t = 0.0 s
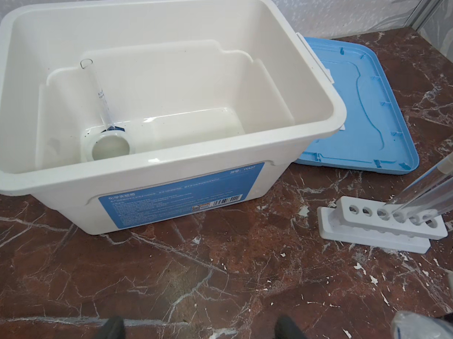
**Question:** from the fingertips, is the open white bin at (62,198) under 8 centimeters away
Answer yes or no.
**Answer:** No.

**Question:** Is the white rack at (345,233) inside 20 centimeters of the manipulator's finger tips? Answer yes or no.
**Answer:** No.

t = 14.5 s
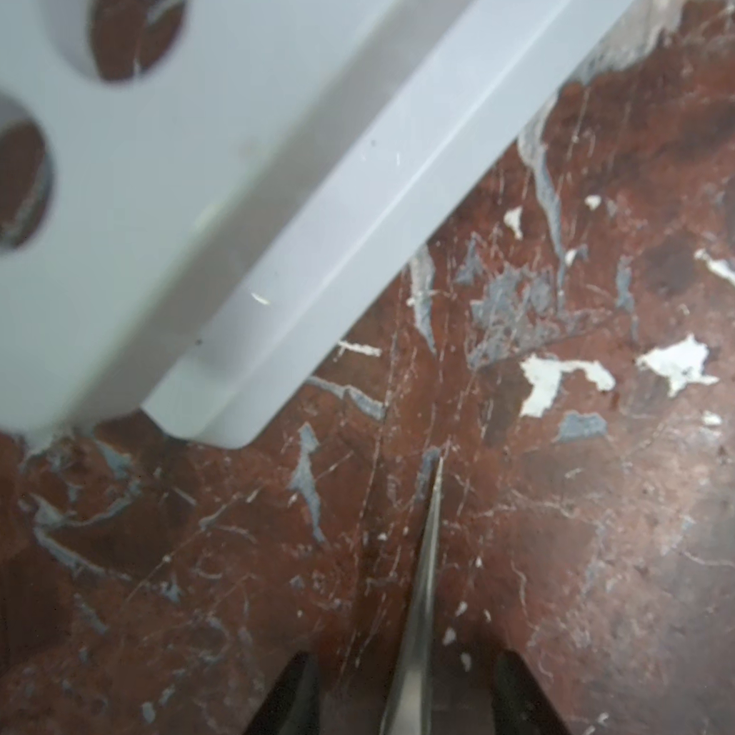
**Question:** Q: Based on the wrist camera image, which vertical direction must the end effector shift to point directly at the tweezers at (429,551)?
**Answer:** up

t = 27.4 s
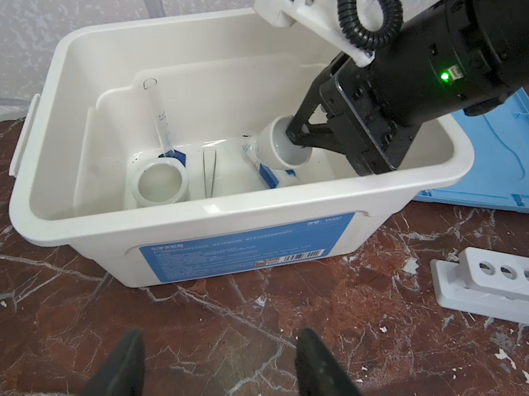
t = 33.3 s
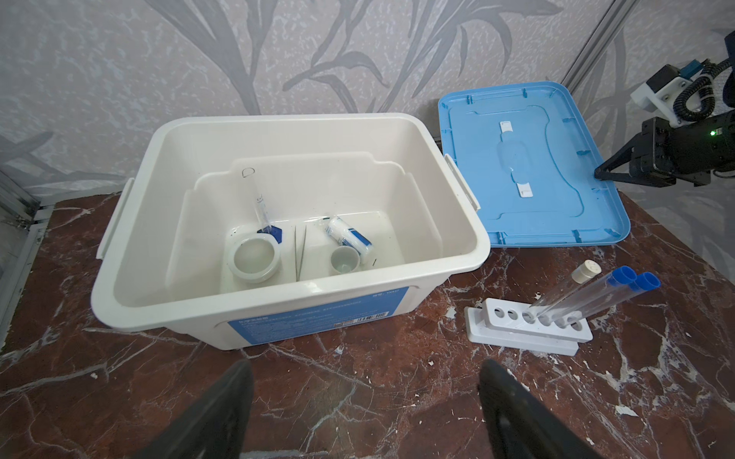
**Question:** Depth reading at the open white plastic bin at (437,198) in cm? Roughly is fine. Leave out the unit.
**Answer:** 31

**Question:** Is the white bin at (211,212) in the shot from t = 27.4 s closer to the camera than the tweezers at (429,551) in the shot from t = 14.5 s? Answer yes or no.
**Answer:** No.

